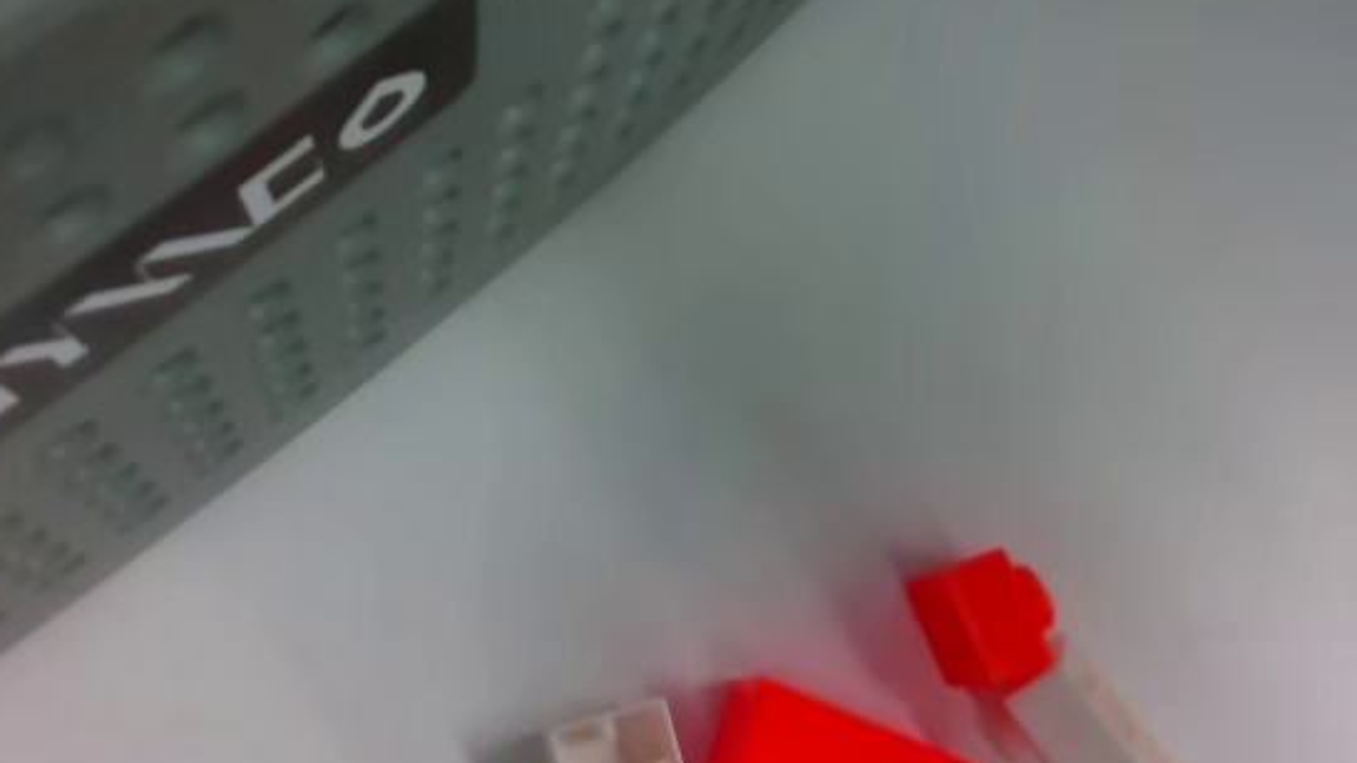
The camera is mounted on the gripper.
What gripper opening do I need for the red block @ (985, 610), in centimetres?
1.6 centimetres
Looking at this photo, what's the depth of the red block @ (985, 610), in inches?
7.8 inches
